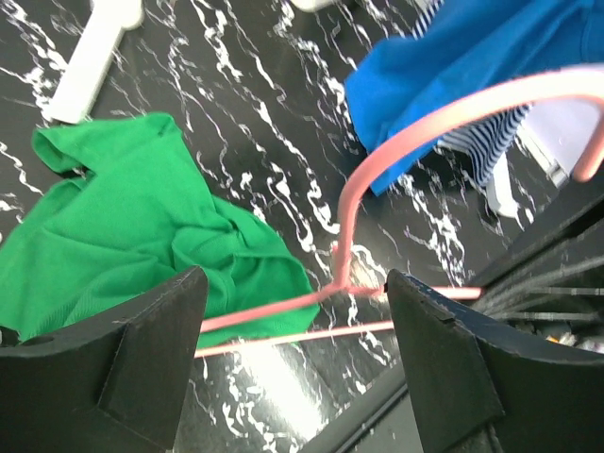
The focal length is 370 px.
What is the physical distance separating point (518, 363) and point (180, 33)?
556 millimetres

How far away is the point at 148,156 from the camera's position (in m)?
0.382

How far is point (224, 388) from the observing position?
381mm

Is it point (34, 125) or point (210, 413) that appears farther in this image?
point (34, 125)

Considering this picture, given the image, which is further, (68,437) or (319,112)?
(319,112)

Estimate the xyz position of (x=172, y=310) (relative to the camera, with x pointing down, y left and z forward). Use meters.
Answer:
(0.024, 0.039, 0.109)

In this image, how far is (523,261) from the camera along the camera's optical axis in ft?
0.603

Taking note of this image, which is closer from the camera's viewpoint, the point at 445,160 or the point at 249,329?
the point at 249,329

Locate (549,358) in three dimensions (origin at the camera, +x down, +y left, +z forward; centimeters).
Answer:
(2.3, -4.4, 6.5)

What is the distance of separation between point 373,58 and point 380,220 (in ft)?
0.829

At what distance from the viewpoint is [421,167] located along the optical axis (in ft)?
1.784

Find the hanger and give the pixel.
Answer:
(396,151)

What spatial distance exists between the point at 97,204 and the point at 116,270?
0.239 ft

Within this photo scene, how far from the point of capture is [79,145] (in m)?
0.379

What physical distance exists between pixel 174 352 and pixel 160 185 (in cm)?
30.2

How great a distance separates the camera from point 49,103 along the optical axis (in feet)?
1.361

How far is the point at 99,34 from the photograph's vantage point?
0.435m

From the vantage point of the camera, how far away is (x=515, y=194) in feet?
1.919
